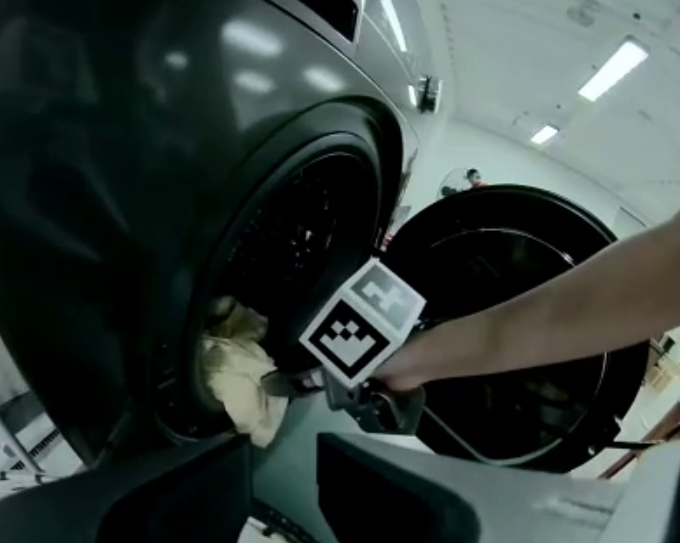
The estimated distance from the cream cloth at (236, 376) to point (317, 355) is 14.0 cm.
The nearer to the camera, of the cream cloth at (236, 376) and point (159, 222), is point (159, 222).
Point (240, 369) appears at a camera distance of 29.8 cm.
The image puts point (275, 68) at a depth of 12.2 cm.
